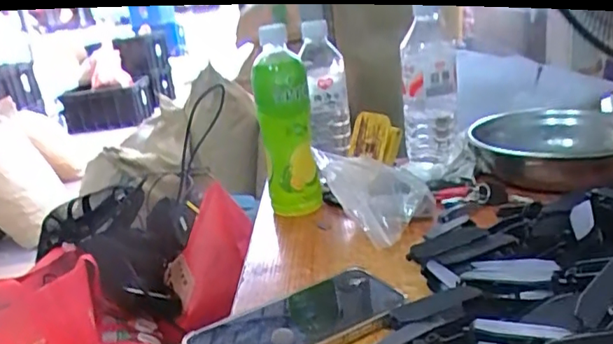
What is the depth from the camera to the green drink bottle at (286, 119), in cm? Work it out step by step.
Opposite edges: (272, 24), (297, 216)
Real size across the line of sight ≈ 22.0 cm
Apparent size = √((297 - 272)² + (216 - 24)²) = 194 px
Focal length ≈ 560 px
Depth = focal length × real size / apparent size = 560 × 22.0 / 194 = 63.5 cm
